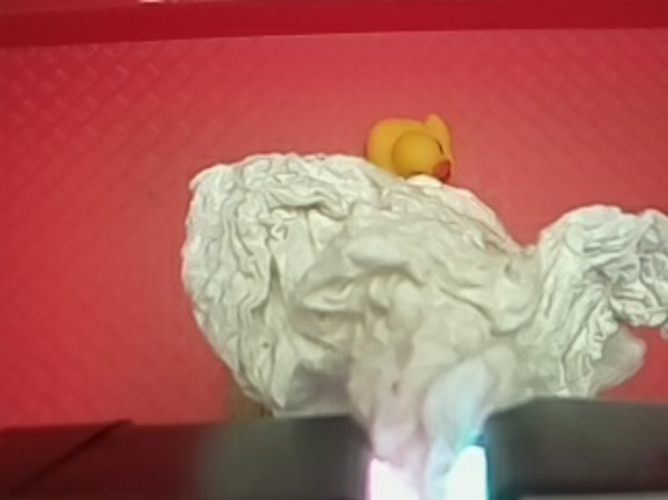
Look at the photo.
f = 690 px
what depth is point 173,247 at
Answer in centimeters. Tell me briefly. Point 173,247 has a depth from the camera of 27.2 centimeters.
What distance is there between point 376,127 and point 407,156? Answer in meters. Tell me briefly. In the real scene, point 376,127 and point 407,156 are separated by 0.020 meters, point to point.
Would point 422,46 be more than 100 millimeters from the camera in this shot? yes
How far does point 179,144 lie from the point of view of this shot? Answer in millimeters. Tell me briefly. Relative to the camera, point 179,144 sits at a depth of 275 millimeters.
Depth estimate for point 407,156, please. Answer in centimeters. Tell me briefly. The range from the camera to point 407,156 is 25.5 centimeters.
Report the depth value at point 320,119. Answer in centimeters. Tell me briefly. From the lens, point 320,119 is about 27.5 centimeters away.
